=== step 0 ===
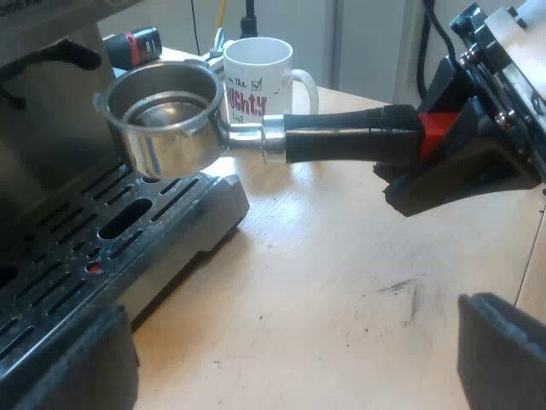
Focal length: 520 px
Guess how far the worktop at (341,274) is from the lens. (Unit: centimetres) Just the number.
46.1
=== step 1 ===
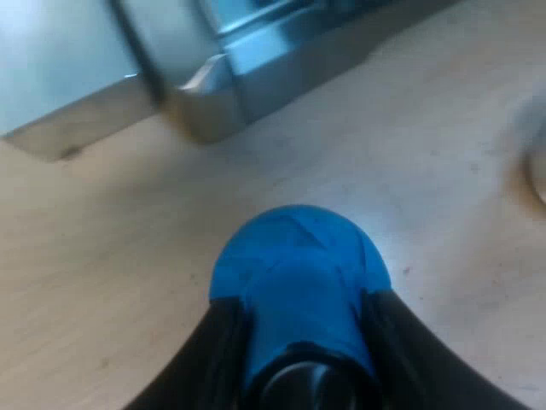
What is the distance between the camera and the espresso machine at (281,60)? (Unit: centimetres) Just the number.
18.7
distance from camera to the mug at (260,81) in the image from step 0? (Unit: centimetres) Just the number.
58.2
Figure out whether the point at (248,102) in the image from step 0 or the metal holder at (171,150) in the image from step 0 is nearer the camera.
metal holder at (171,150) in the image from step 0
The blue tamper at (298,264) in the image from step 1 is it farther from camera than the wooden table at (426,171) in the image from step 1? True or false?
False
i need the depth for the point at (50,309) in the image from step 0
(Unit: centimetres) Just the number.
35.9
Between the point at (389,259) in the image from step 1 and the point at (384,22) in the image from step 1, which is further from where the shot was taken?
point at (389,259) in the image from step 1
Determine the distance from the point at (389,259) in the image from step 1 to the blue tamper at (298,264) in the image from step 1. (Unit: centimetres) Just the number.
12.0
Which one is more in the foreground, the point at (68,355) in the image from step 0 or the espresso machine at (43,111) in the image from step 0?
point at (68,355) in the image from step 0
